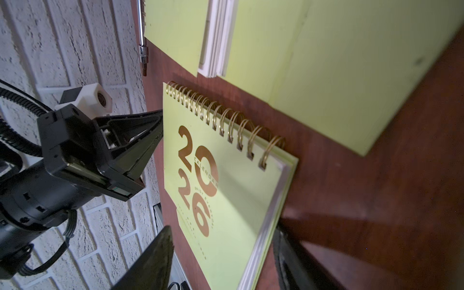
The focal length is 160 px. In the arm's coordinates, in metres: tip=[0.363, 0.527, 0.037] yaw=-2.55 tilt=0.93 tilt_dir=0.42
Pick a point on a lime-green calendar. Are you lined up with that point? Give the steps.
Lime-green calendar: at (229, 170)
Where the gripper would land if it went straight down: (245, 222)
Gap right in the picture ~ -0.016 m
Gap up in the picture ~ 0.028 m
Picture right, in the arm's axes = (cos(yaw), sin(yaw)) = (cos(-2.55), sin(-2.55)) = (-0.830, -0.558)
Picture up, in the arm's axes = (-sin(yaw), cos(yaw)) = (0.558, -0.830)
Move = gap right * picture right + gap up * picture up = -0.016 * (-0.830, -0.558) + 0.028 * (0.558, -0.830) = (0.029, -0.014) m
New position = tip + move = (0.363, 0.527) + (0.029, -0.014) = (0.392, 0.513) m
Length of the move = sqrt(0.029**2 + (-0.014)**2) = 0.032 m
Lined up (within 0.02 m)? 0.032 >= 0.02, so no
